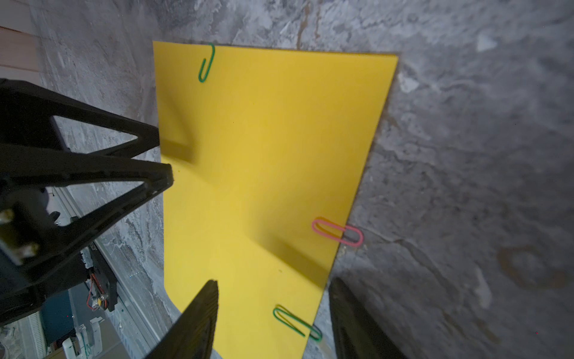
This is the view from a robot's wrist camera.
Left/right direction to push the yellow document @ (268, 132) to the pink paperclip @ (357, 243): right.
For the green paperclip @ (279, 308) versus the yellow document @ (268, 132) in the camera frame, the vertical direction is down.
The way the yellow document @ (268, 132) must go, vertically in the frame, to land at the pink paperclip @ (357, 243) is down.
